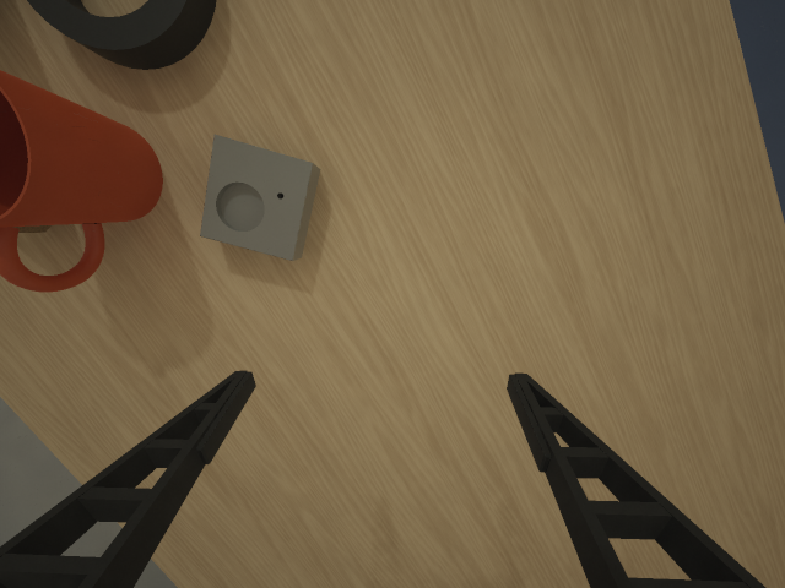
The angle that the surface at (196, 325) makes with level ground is 0 deg.
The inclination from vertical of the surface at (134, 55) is 0 deg.
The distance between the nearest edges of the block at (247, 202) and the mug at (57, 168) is 4 cm.
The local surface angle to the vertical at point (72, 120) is 3 deg.
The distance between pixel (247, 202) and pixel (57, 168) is 9 cm.
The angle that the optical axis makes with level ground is 77 deg.
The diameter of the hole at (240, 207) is 3 cm.
